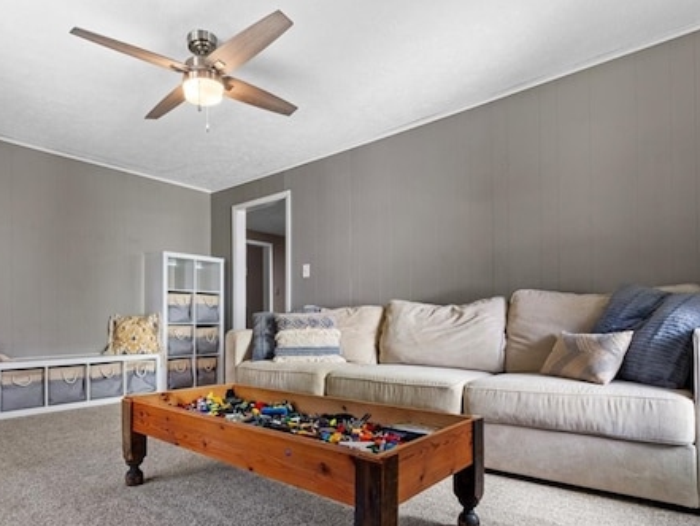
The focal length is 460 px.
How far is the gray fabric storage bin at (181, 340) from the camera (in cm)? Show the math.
Endpoints: (180, 325), (180, 356)
Physical size ≈ 30.9 cm
Apparent size = 356 - 325 = 31 px
Distance from the camera = focal length · physical size / apparent size = 460 · 30.9 / 31 = 458.5 cm
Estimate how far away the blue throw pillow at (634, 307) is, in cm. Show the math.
Endpoints: (591, 331), (669, 292)
Physical size ≈ 41.9 cm
Apparent size = √((669 - 591)² + (331 - 292)²) = 87 px
Distance from the camera = focal length · physical size / apparent size = 460 · 41.9 / 87 = 221.5 cm
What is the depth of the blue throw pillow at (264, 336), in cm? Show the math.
Endpoints: (265, 311), (263, 361)
Physical size ≈ 36.3 cm
Apparent size = √((265 - 263)² + (361 - 311)²) = 50 px
Distance from the camera = focal length · physical size / apparent size = 460 · 36.3 / 50 = 334.0 cm
